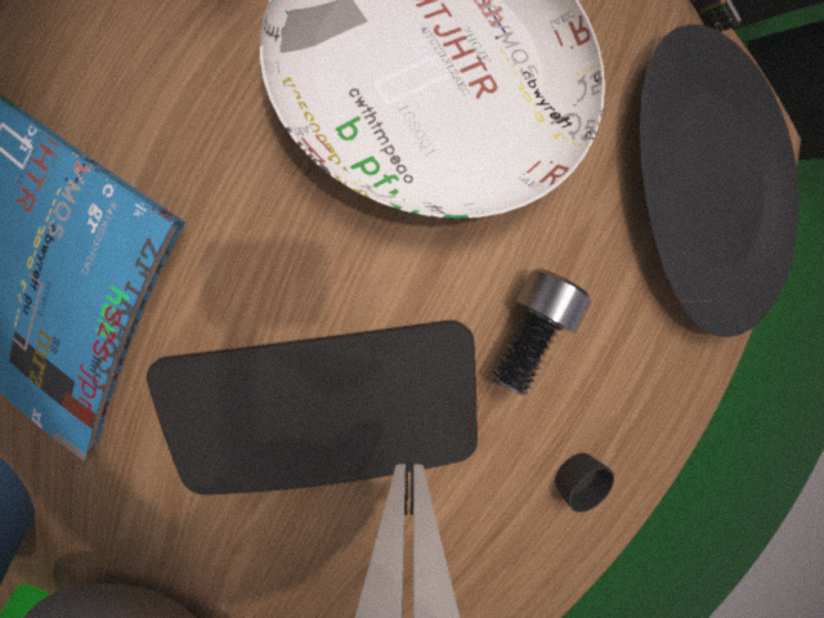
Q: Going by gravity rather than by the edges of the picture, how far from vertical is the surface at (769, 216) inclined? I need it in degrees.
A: 70 deg
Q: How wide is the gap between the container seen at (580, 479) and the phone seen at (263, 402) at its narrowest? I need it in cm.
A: 6.4 cm
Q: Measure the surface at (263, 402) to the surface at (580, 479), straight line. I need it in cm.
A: 16.9 cm
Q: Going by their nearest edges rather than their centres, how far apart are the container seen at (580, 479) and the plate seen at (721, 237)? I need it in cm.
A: 9.9 cm
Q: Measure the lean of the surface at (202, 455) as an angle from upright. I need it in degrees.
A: 90 deg
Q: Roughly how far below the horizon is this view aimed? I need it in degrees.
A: 74 deg
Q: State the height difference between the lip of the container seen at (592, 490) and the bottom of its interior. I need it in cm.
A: 1.6 cm
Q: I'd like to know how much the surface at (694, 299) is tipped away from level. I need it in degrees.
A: 18 deg
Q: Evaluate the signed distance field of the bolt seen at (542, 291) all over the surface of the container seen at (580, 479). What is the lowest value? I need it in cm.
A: 7.0 cm
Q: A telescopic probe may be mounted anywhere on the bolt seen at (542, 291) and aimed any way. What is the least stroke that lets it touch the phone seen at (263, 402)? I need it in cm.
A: 0.7 cm
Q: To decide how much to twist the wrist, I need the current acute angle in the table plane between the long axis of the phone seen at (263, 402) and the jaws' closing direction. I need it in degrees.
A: 6 deg
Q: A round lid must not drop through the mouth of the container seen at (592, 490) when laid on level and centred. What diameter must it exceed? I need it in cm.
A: 3.0 cm
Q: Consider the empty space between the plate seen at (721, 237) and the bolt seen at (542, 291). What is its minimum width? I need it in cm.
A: 5.2 cm
